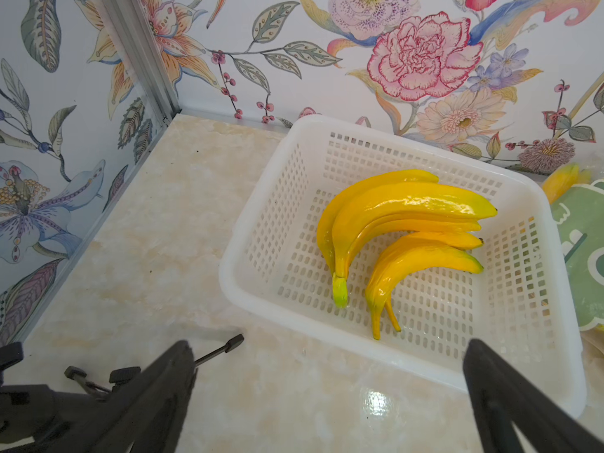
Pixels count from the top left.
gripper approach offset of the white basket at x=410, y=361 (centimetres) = 9.3
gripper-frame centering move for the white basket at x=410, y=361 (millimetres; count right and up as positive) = 69, -139
